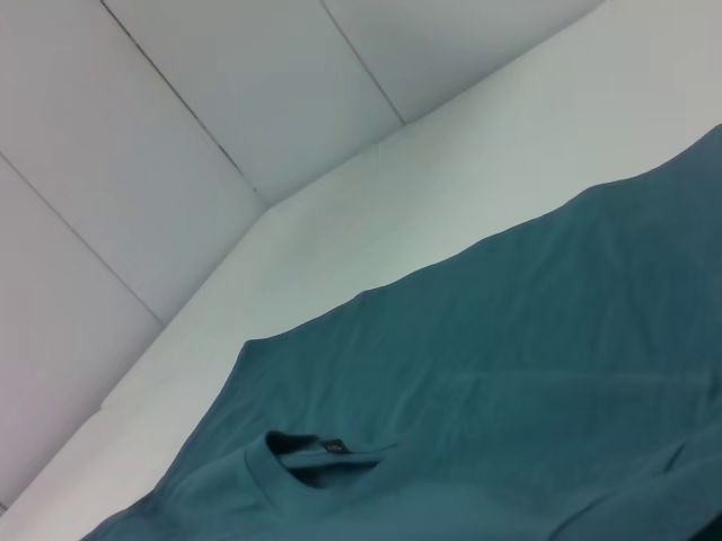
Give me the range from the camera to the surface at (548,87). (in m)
Roughly 0.867 m from the viewpoint.
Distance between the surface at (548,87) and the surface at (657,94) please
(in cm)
I get 24.9 cm.
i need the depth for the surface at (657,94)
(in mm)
It's about 630 mm away.
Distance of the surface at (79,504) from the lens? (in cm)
Roughly 75.0 cm from the viewpoint.
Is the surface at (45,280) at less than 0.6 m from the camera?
no
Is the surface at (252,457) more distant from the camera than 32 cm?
yes
